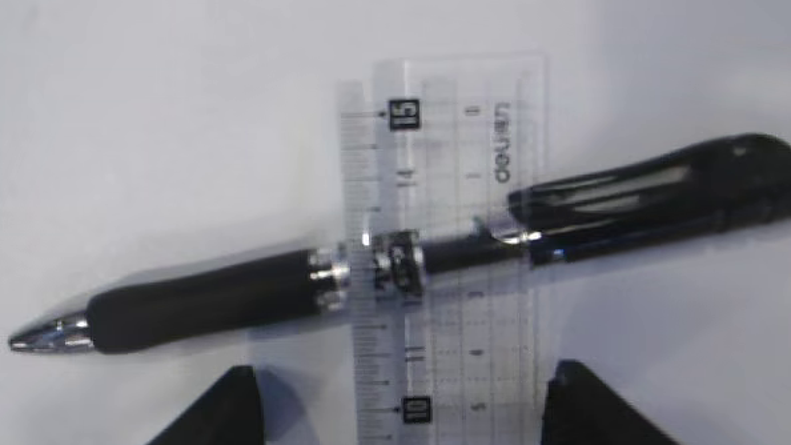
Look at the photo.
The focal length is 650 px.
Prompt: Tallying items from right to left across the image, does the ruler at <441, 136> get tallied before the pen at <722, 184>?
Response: No

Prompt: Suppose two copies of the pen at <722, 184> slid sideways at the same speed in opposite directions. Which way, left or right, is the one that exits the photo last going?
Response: Left

